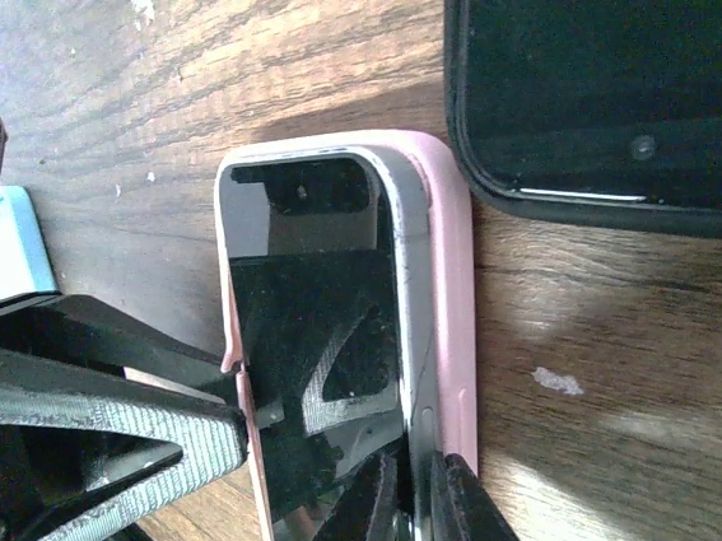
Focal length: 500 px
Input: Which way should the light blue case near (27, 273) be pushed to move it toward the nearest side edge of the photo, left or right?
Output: Left
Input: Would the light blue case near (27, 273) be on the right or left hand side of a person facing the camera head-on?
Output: Right
